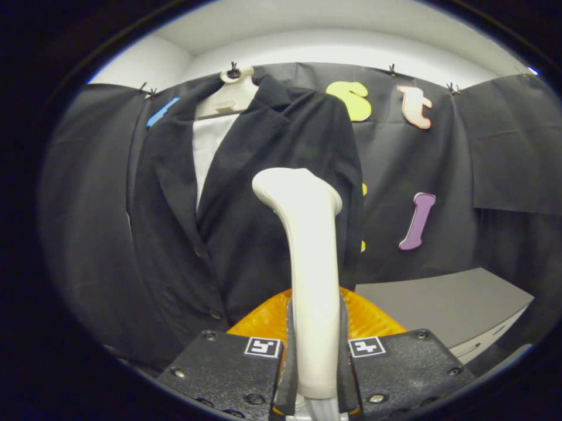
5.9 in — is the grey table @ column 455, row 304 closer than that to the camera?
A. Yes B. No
B.
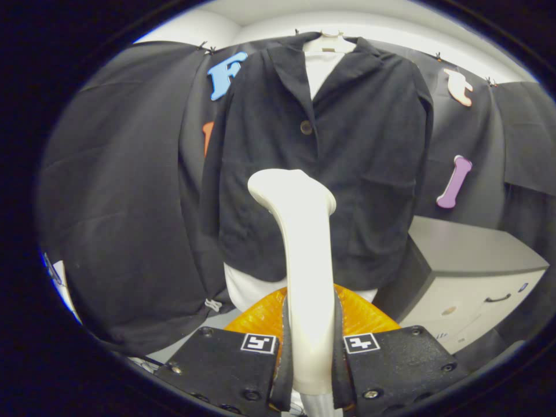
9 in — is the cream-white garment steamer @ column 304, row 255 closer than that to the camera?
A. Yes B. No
A.
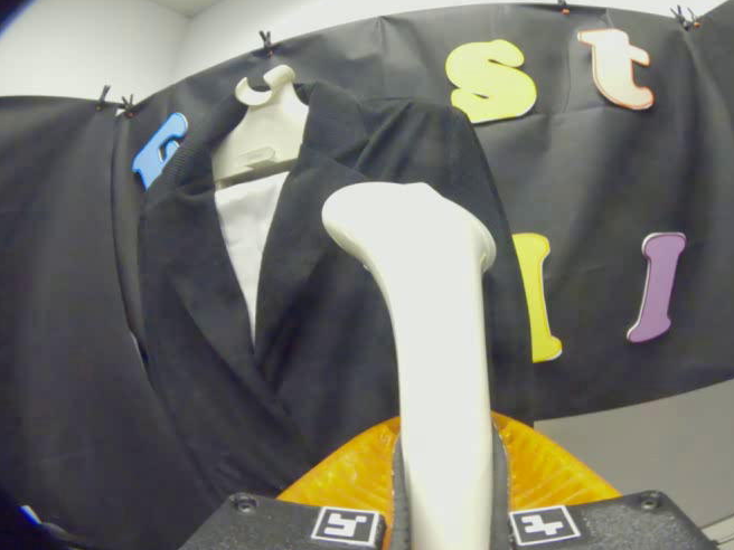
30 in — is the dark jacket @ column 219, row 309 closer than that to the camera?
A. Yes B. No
A.
